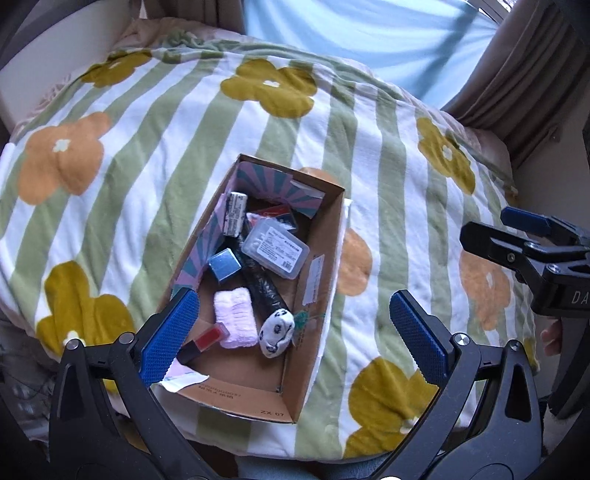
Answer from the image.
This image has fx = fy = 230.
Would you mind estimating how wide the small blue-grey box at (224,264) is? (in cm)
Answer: 4.1 cm
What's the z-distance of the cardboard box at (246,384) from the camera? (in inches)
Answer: 11.2 in
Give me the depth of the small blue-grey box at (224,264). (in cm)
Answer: 32.7 cm
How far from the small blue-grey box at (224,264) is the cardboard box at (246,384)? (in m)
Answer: 0.188 m
